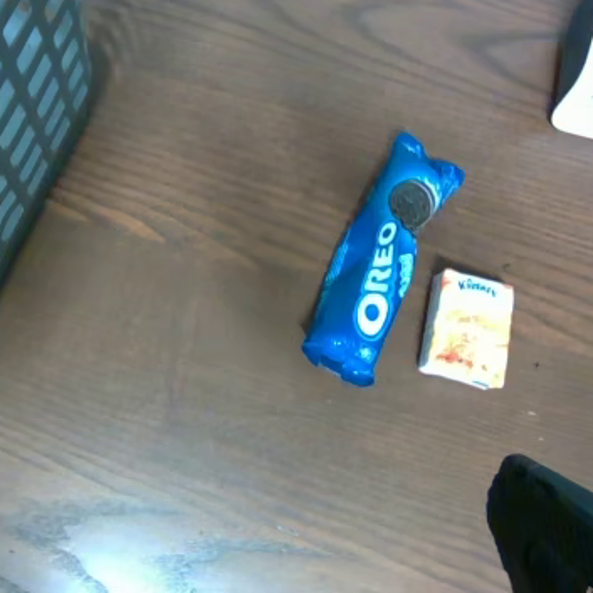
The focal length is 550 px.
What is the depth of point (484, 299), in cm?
38.0
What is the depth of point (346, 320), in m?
0.373
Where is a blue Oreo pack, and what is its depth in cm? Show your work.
Position in the image: (370, 272)
Edges: (342, 241), (412, 273)
Size in pixels = √((412 - 342)² + (273 - 241)²) = 77 px
Physical size ≈ 5.7 cm
Distance from the camera = focal length × physical size / size in pixels = 550 × 5.7 / 77 = 40.7 cm
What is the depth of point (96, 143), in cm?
44.8
